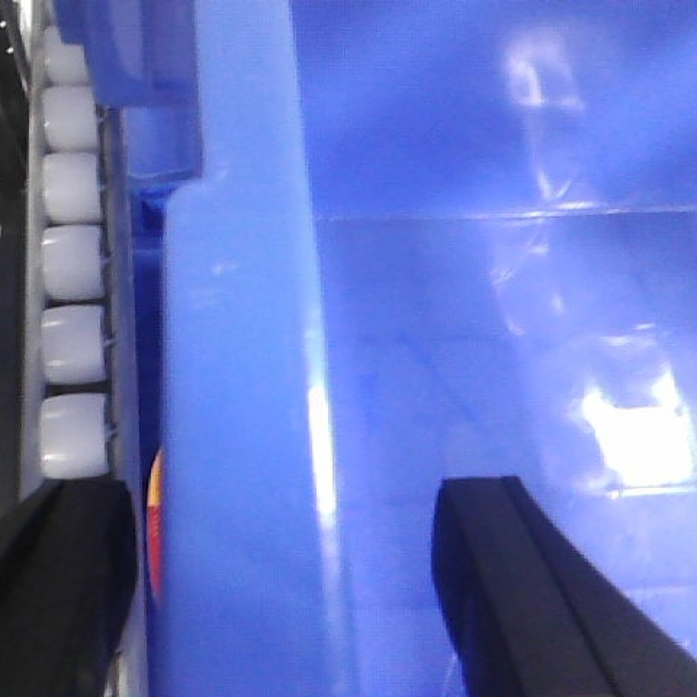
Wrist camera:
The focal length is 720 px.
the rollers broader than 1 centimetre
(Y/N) Y
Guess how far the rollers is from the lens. Approximately 29.1 centimetres.
